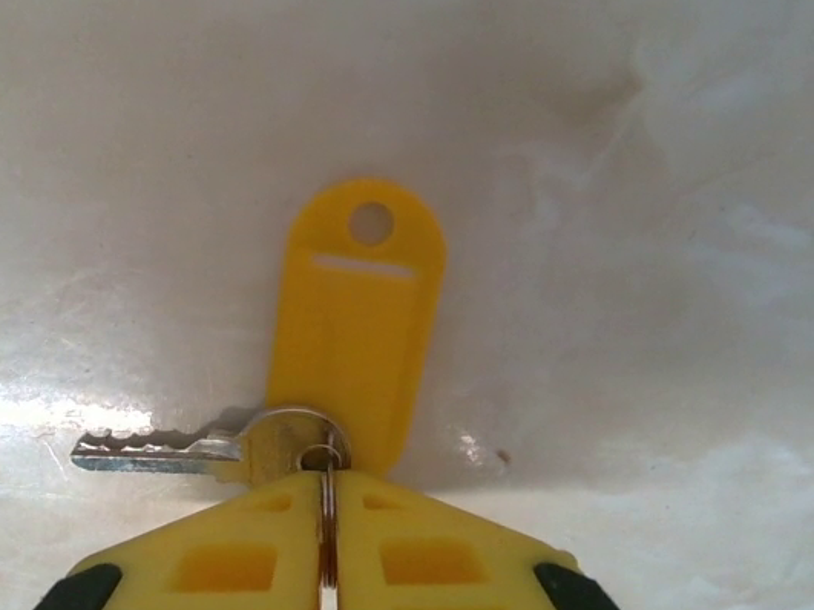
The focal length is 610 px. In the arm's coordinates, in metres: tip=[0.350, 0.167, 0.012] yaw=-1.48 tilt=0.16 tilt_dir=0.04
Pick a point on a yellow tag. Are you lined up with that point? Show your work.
Yellow tag: at (357, 304)
Where the gripper would land: (330, 484)
Gap right in the picture ≈ 0.005 m
Gap up in the picture ≈ 0.031 m
Picture right, in the arm's axes = (cos(yaw), sin(yaw)) = (cos(-1.48), sin(-1.48)) = (0.091, -0.996)
Picture up, in the arm's axes = (-sin(yaw), cos(yaw)) = (0.996, 0.091)
Move = gap right · picture right + gap up · picture up = 0.005 · (0.091, -0.996) + 0.031 · (0.996, 0.091) = (0.031, -0.002) m
Goal = tip + move = (0.350, 0.167) + (0.031, -0.002) = (0.381, 0.165) m
Distance to move = √(0.031² + (-0.002)²) = 0.031 m
Lined up (within 0.02 m)? 0.031 ≥ 0.02, so no
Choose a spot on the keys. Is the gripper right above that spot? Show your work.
Keys: at (166, 449)
Where the gripper would land: (330, 484)
Gap right in the picture ≈ -0.026 m
Gap up in the picture ≈ 0.006 m
Picture right, in the arm's axes = (cos(yaw), sin(yaw)) = (cos(-1.48), sin(-1.48)) = (0.091, -0.996)
Picture up, in the arm's axes = (-sin(yaw), cos(yaw)) = (0.996, 0.091)
Move = gap right · picture right + gap up · picture up = -0.026 · (0.091, -0.996) + 0.006 · (0.996, 0.091) = (0.004, 0.026) m
Goal = tip + move = (0.350, 0.167) + (0.004, 0.026) = (0.354, 0.193) m
Distance to move = √(0.004² + 0.026²) = 0.026 m
Lined up (within 0.02 m)? 0.026 ≥ 0.02, so no
